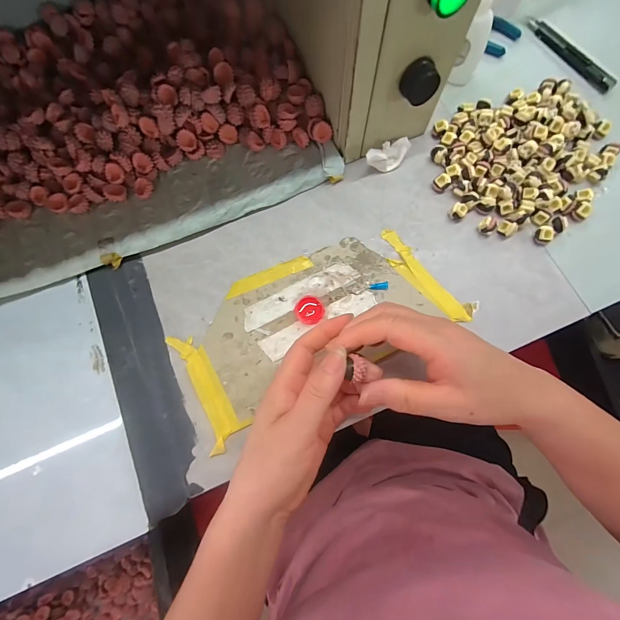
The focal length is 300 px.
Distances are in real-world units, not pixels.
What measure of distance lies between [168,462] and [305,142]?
33.7 cm

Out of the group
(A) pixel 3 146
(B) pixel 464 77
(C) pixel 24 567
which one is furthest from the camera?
(B) pixel 464 77

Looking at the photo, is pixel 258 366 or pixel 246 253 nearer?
pixel 258 366

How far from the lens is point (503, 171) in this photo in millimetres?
316

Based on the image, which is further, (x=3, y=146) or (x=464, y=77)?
(x=464, y=77)

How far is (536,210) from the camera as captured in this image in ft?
1.002

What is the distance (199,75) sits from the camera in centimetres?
31.2

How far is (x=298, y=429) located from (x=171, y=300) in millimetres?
190

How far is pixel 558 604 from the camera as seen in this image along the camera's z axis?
16.9 cm

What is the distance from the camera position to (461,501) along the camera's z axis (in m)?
0.305

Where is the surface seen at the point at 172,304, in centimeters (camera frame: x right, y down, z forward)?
(-13.7, -0.6, 30.2)

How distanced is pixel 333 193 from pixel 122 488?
1.113 ft

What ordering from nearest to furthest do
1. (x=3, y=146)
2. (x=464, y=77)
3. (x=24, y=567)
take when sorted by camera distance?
1. (x=24, y=567)
2. (x=3, y=146)
3. (x=464, y=77)

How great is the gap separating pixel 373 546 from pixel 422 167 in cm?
37.9

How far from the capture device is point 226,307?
296 mm

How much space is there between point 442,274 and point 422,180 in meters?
0.110

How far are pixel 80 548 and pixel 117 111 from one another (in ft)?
1.285

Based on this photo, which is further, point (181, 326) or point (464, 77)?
point (464, 77)

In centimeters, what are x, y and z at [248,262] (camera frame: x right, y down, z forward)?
(-6.4, -4.9, 31.4)

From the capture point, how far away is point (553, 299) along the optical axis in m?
0.292

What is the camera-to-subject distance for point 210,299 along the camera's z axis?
0.304 meters

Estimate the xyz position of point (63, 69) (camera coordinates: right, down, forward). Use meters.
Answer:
(-0.266, -0.258, 0.328)

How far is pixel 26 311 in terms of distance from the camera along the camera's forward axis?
0.294m
